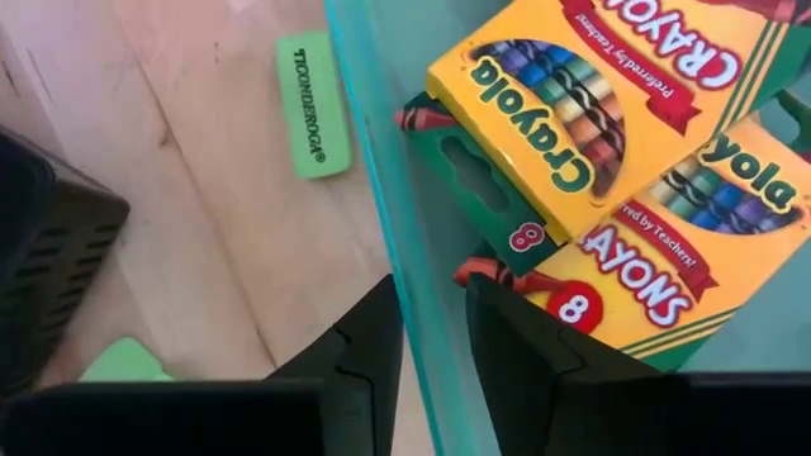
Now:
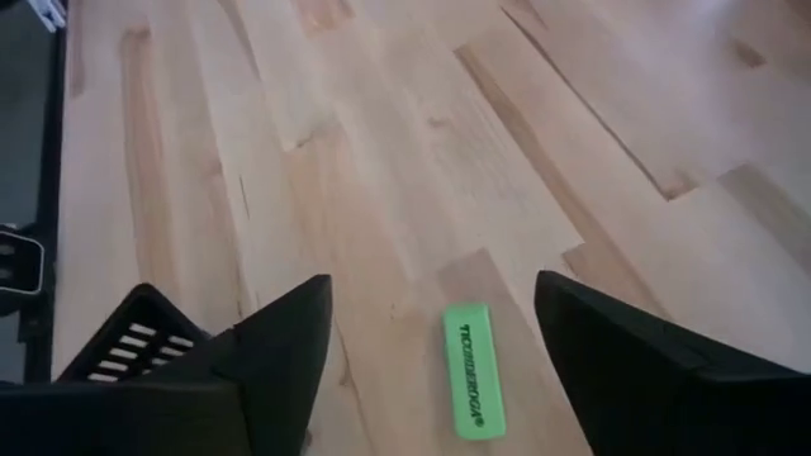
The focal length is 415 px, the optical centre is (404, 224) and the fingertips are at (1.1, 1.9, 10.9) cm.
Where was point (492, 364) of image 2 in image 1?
[333, 94]
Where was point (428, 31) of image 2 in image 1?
out of view
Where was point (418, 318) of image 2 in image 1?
[249, 59]
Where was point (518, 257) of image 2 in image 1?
out of view
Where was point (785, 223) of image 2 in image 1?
out of view
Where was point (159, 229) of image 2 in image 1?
out of view
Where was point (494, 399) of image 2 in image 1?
[336, 131]
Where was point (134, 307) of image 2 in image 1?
out of view
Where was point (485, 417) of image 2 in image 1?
[327, 152]
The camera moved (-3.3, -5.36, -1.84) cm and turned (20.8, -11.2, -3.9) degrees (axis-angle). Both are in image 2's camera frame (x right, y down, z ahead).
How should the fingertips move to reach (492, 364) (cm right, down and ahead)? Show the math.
In image 1: (333, 94)
Lens distortion: small
Without the rotation = (333, 94) rotated by (-20.8, 11.2, 3.9) degrees = (420, 248)
Parallax in y = 248 - 364 = -116 px
Pixels from centre = 248 - 224 = 24 px
Depth = (focal length * move down - pixels from centre * move ahead) / parallax = (415 * (-5.36) - 24 * (-1.84)) / (-116) = (-2224.4 - (-44.16)) / (-116) = -2180.24 / (-116) = 18.8 cm
Right of the camera = (x - centre x) * depth / focal length = (492 - 404) * 18.8 / 415 = 4.0 cm
Down from the camera = (y - centre y) * depth / focal length = (364 - 224) * 18.8 / 415 = 6.3 cm
From the fingertips = (right, down, depth) - fingertips = (4.0, 6.3, 18.8) - (1.1, 1.9, 10.9) = (2.9, 4.4, 7.9) cm
Would closing now pinch that exact spot? no
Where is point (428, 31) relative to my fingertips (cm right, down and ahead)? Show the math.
In image 1: out of view, so can't triangulate
Estimated depth ≈ 28.9 cm
Right of the camera ≈ 1.7 cm
Down from the camera ≈ -13.6 cm
From the fingertips = (right, down, depth) - fingertips = (1.7, -13.6, 28.9) - (1.1, 1.9, 10.9) = (0.6, -15.5, 18.0) cm
Would closing now pinch that exact spot? no
